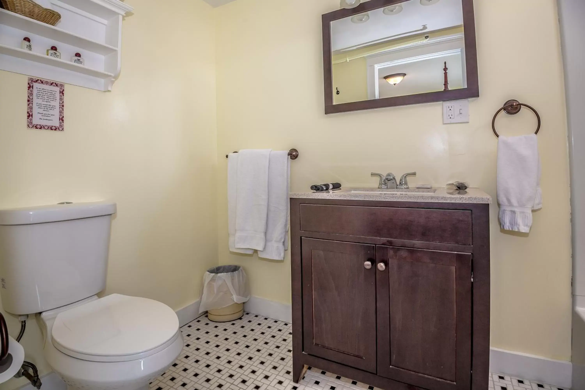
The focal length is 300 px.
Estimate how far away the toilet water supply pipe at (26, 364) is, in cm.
111.6
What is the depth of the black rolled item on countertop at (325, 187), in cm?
139.2
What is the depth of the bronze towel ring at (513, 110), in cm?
131.0
